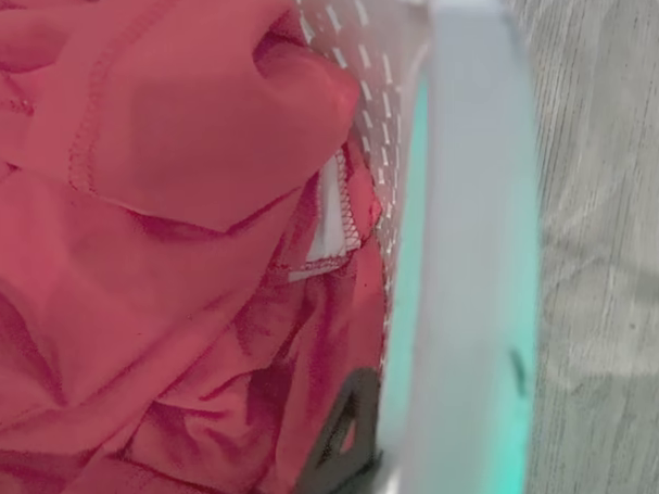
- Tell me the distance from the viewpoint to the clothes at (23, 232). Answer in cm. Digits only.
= 14.9
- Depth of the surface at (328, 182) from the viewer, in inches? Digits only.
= 6.2
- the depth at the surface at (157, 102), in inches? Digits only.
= 5.0
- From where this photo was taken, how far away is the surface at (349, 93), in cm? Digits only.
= 14.3
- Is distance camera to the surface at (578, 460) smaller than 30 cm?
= yes
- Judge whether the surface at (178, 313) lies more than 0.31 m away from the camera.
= no
